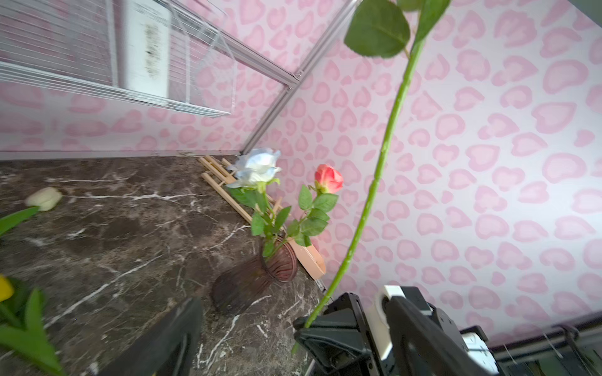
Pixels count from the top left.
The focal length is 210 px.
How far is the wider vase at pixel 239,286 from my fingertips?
41.7cm.
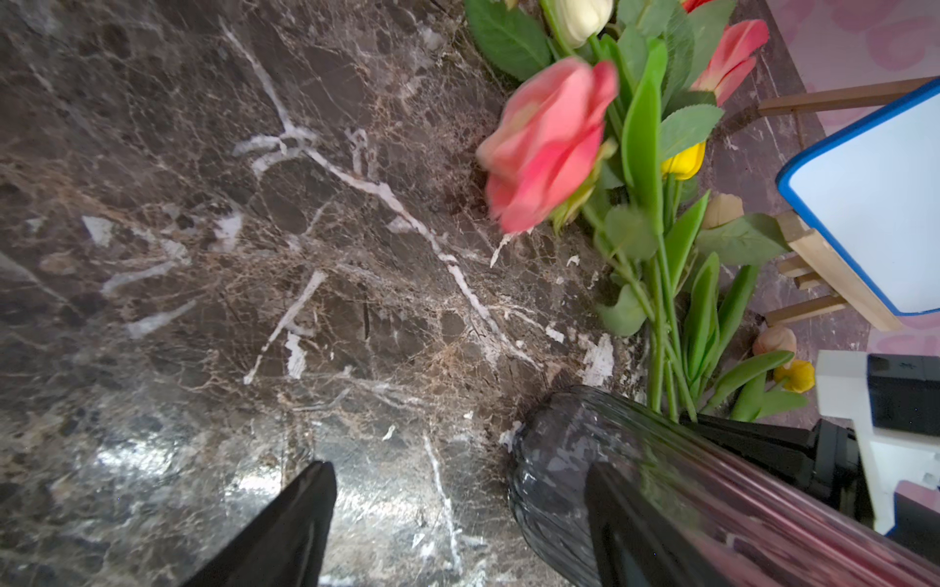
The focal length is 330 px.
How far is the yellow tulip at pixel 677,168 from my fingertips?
23.9cm.
